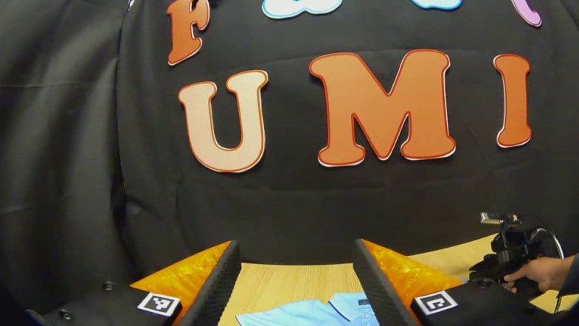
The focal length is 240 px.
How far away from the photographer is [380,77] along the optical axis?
0.525m

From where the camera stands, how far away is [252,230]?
2.430 ft

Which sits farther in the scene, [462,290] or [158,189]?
[158,189]

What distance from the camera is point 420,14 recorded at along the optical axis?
1.461 ft

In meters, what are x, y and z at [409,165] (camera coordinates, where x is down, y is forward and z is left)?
(0.013, 0.572, -0.319)

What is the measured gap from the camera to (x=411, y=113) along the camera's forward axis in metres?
0.525

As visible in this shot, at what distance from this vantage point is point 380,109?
54.1 centimetres

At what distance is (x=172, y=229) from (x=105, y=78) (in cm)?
75.1

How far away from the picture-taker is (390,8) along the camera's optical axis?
1.526 feet

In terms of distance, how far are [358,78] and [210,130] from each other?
1.505ft

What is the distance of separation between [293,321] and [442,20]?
970mm

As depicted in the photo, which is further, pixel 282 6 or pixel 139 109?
pixel 139 109

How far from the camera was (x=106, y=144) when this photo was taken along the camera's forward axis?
701 millimetres

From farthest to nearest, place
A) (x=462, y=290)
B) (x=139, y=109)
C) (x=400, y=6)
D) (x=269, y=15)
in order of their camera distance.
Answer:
(x=139, y=109)
(x=269, y=15)
(x=400, y=6)
(x=462, y=290)

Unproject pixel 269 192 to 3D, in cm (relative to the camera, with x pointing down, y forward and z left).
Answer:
(9.8, 68.5, 5.8)

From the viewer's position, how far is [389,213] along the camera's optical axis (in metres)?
0.622

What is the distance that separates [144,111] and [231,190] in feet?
1.575

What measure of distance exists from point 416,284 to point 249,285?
690mm

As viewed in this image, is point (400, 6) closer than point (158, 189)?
Yes

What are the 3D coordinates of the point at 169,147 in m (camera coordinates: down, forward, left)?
(-0.054, 0.770, 0.433)

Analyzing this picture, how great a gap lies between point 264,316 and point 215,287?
0.544 metres

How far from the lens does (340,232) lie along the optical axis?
2.206 feet

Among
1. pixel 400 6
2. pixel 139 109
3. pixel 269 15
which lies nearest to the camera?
pixel 400 6
